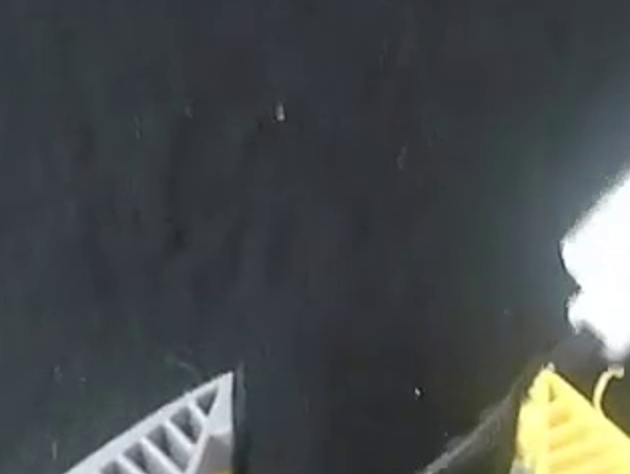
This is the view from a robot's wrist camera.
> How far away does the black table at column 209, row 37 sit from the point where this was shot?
Around 20.1 cm.
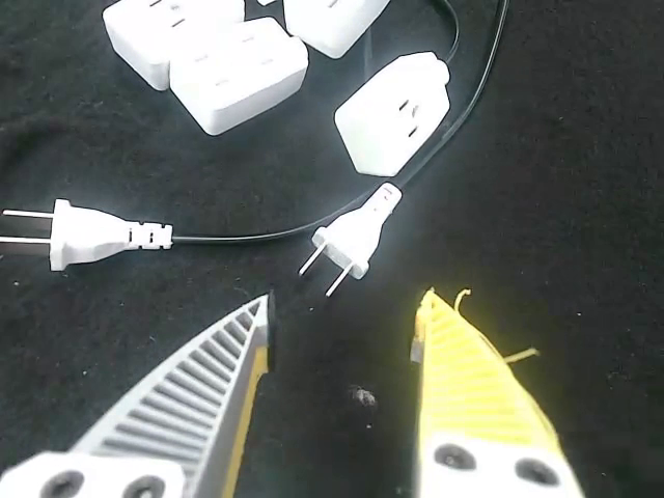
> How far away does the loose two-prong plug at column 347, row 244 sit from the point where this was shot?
Around 17.3 cm.
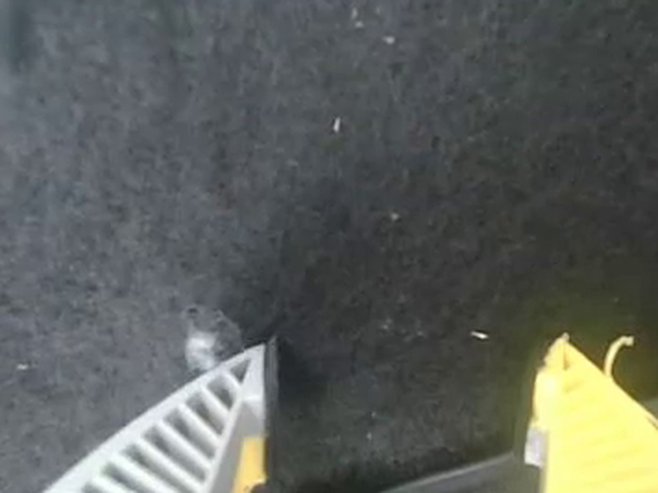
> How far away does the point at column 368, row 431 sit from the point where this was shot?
Around 12.5 cm.
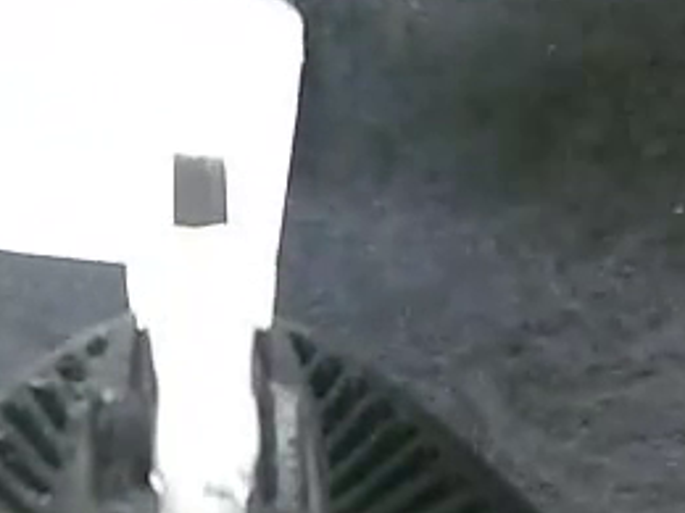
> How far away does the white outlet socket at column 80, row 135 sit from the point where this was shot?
Around 13.1 cm.
